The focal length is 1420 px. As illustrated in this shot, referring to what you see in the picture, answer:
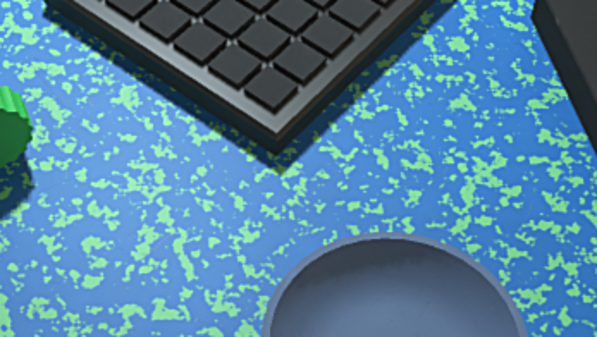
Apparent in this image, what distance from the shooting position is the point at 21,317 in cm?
52.6

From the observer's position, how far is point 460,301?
0.530m

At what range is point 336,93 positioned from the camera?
0.591 metres

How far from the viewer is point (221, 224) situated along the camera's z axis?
55.5 centimetres

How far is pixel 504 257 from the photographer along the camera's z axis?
0.553 metres
